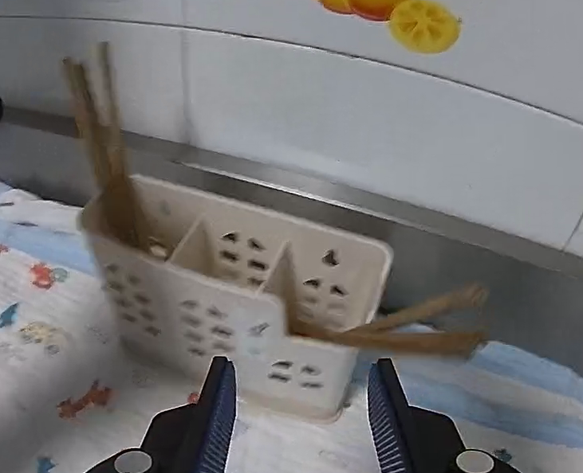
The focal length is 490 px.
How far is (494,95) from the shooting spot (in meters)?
0.30

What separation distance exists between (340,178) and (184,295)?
16.6cm

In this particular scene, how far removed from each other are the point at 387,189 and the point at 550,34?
177 millimetres

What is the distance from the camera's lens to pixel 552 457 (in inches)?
13.16

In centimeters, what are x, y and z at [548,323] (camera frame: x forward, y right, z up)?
(37.5, 22.0, -7.4)

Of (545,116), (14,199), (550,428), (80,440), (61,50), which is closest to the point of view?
(545,116)

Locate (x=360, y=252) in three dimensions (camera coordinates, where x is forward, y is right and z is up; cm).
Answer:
(30.4, 4.3, -1.0)

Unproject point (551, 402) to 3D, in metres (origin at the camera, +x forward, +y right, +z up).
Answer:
(0.374, 0.230, -0.146)

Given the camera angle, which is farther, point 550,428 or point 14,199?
point 14,199

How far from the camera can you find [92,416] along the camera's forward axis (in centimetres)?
34.3

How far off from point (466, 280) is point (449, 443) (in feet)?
1.03

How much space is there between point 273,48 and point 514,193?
0.685 ft

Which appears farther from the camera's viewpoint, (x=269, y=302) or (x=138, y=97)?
(x=138, y=97)

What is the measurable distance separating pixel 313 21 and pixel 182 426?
29.3cm

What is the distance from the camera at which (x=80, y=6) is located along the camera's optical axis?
361mm

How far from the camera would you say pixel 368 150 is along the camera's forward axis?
366 mm

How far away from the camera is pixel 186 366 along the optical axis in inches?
14.19

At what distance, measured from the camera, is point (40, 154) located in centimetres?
45.5

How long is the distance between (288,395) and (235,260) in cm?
10.4

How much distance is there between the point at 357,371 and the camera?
1.287 ft

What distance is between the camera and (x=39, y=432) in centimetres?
32.5

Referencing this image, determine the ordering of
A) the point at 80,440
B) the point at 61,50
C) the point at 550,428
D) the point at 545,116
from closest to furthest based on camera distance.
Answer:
the point at 545,116
the point at 80,440
the point at 550,428
the point at 61,50

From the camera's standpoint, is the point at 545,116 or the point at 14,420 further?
the point at 14,420
